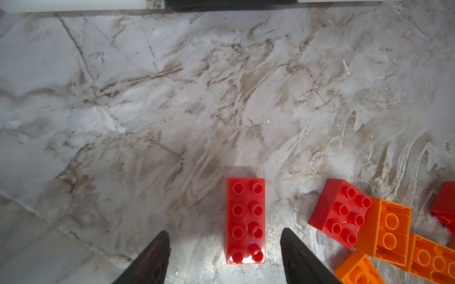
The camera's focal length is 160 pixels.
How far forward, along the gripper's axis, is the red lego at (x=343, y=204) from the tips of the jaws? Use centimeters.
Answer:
4
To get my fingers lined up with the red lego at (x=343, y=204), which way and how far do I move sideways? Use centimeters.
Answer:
right: 10
